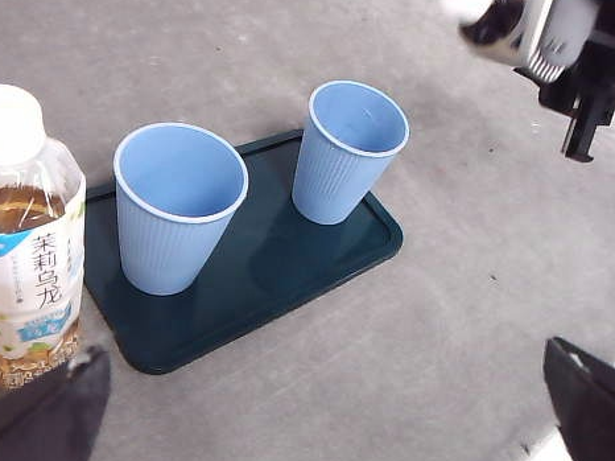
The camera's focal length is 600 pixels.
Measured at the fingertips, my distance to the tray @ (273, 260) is 39.0 cm.
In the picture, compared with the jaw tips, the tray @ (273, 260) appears higher.
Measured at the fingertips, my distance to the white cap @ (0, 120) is 19.1 cm.
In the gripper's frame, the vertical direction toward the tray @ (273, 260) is down.
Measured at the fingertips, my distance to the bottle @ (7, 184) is 20.2 cm.
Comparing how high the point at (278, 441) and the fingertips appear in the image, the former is lower.
